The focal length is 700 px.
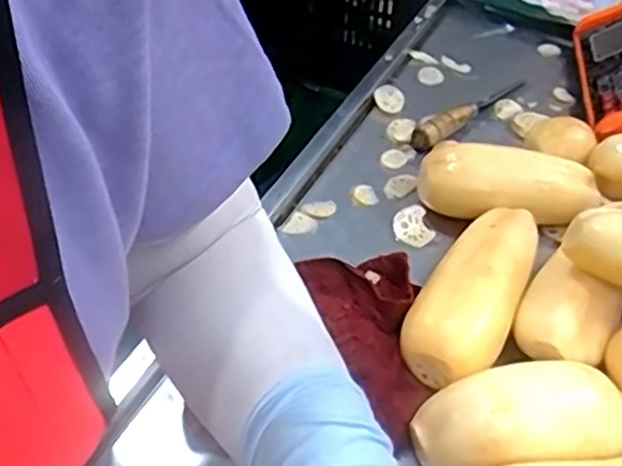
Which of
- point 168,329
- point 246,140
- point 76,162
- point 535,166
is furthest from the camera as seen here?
point 535,166

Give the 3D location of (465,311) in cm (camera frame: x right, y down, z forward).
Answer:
(12.0, 6.1, 55.1)

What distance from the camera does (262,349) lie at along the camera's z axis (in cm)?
34.6

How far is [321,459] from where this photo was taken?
30.5 cm

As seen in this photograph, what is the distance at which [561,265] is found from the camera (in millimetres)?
574

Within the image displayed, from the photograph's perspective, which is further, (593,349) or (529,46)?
(529,46)

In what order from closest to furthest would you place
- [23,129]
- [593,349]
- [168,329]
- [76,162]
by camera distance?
[23,129]
[76,162]
[168,329]
[593,349]

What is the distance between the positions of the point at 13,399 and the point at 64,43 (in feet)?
0.381

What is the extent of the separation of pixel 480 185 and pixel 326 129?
195 millimetres

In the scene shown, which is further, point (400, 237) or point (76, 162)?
point (400, 237)

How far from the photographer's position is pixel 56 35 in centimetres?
21.8

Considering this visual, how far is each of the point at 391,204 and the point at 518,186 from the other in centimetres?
12.5

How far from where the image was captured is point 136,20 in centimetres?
22.8

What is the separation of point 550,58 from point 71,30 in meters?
0.831

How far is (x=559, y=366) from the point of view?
1.693ft

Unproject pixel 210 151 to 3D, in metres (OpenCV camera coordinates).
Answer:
(-0.046, -0.037, 0.316)

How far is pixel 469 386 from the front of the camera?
19.71 inches

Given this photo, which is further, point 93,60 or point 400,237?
point 400,237

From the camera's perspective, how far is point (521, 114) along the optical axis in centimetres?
81.4

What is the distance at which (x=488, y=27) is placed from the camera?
0.972 m

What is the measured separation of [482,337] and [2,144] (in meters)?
0.413

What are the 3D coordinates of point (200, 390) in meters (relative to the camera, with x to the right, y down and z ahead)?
(-0.057, 0.081, 0.359)

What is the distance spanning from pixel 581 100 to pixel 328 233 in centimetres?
36.3
